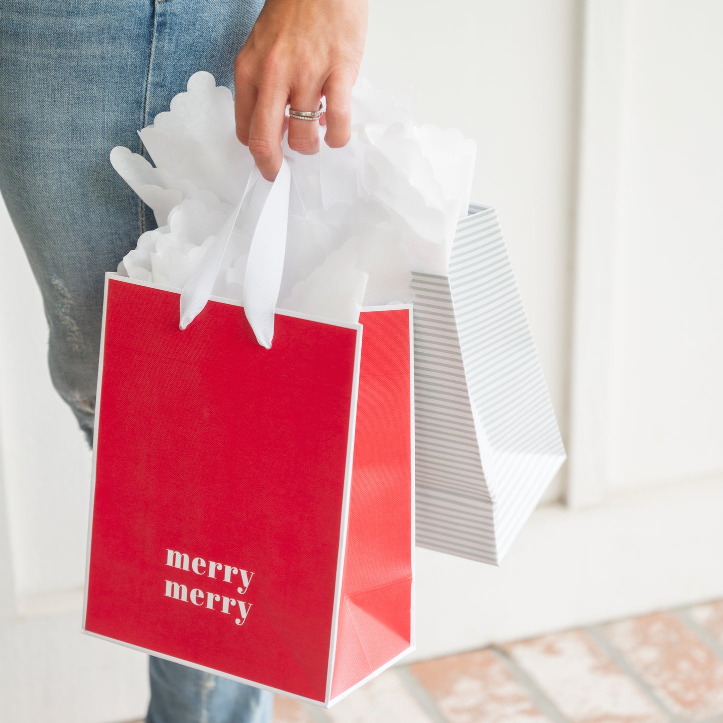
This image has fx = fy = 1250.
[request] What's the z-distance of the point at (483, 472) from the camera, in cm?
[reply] Looks like 85.8 cm.
